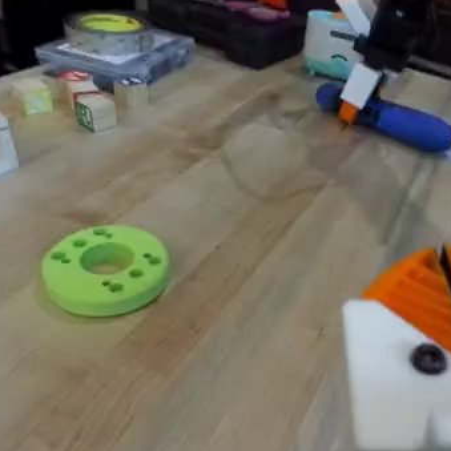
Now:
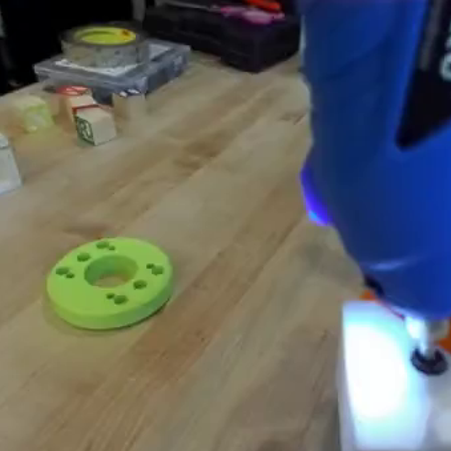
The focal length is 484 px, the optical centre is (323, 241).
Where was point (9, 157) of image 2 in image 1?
[8, 139]
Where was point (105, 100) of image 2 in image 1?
[106, 87]
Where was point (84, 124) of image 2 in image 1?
[84, 110]
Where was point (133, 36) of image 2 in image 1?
[138, 25]
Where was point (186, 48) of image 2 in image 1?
[190, 40]
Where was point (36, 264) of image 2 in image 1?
[31, 247]
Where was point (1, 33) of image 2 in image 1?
[0, 15]
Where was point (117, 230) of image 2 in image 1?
[115, 218]
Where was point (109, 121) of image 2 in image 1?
[110, 109]
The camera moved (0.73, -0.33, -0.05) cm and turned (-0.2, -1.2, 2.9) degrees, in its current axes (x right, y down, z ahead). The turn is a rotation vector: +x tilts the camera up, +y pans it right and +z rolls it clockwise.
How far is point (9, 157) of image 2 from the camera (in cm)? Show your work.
Same point in image 1: (8, 139)
Lens distortion: small
Corrected for the turn = (8, 139) rotated by (0.2, 1.2, -2.9) degrees = (17, 154)
Disparity in x = 17 - 9 = 8 px, too small to triangulate
Depth by eye: about 45.7 cm
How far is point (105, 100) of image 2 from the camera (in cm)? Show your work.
Same point in image 1: (106, 87)
Lens distortion: small
Corrected for the turn = (106, 87) rotated by (0.2, 1.2, -2.9) degrees = (110, 97)
Disparity in x = 110 - 105 = 5 px, too small to triangulate
Depth by eye: about 63.6 cm
